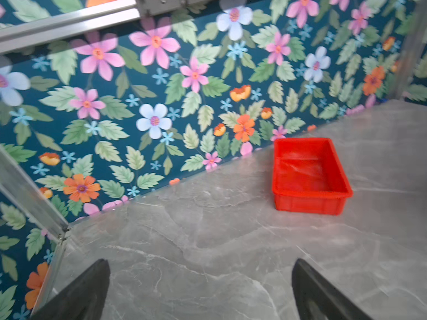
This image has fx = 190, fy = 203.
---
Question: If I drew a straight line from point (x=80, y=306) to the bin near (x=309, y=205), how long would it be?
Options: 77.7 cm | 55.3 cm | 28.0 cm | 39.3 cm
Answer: 39.3 cm

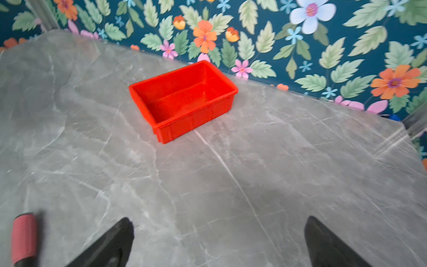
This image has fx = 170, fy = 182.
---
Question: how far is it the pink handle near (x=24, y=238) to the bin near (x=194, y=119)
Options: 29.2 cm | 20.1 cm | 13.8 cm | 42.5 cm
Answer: 29.2 cm

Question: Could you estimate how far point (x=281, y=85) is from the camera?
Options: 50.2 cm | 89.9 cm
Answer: 50.2 cm

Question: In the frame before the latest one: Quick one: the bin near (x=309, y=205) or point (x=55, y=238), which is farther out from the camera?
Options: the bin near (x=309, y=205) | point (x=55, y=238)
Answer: point (x=55, y=238)

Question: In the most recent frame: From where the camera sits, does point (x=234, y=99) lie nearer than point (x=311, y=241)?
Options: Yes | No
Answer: No

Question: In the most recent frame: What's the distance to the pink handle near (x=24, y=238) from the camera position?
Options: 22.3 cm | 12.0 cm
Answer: 22.3 cm

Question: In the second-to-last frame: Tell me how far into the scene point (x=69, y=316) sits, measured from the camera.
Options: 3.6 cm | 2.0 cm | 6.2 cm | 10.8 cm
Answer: 6.2 cm

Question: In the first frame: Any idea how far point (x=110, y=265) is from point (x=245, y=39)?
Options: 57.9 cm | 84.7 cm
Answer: 57.9 cm

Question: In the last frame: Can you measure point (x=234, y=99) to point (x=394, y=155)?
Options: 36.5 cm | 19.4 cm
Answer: 36.5 cm

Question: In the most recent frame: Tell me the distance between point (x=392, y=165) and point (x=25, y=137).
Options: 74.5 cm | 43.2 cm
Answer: 74.5 cm

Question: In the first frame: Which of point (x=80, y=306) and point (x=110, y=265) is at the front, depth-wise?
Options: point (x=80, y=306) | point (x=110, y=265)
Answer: point (x=80, y=306)

